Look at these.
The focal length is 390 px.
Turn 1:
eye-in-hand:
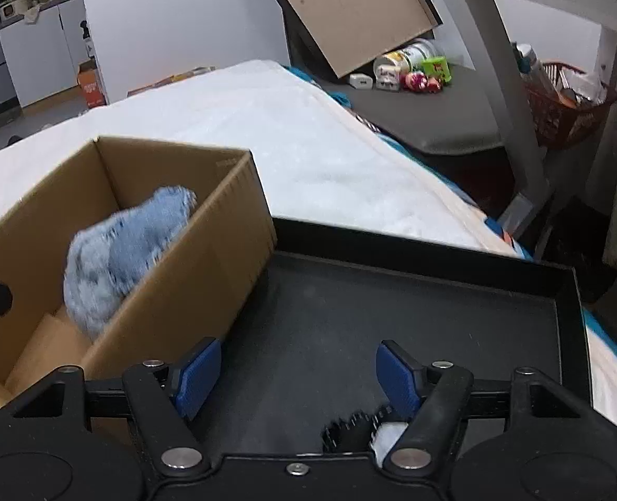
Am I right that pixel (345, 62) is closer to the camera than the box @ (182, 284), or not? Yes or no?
no
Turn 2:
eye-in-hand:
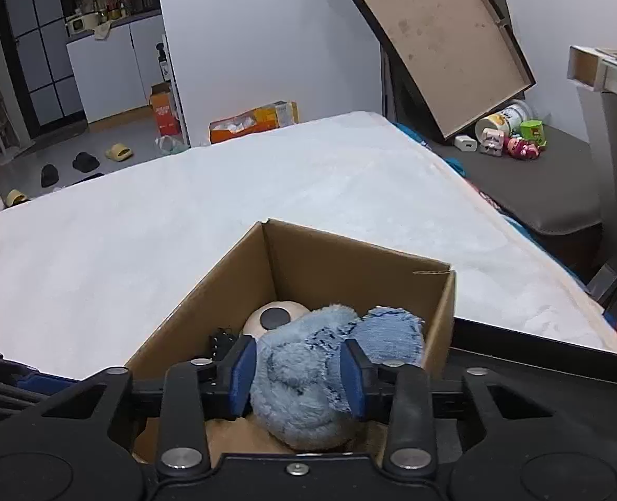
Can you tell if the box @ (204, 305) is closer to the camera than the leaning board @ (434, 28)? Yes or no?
yes
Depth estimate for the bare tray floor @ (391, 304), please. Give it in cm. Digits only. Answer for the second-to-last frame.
26.2
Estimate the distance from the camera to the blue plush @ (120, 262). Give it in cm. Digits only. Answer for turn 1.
18.4
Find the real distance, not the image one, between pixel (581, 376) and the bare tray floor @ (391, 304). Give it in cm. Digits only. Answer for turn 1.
13.8
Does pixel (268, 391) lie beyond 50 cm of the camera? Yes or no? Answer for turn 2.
no
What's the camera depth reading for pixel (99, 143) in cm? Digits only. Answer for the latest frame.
219.4
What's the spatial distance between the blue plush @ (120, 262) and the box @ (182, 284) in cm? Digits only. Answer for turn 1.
3.7
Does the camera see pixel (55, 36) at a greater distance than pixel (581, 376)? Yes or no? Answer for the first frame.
yes
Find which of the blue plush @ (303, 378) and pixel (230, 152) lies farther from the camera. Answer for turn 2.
pixel (230, 152)
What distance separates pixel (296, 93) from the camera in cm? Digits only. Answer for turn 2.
156.8
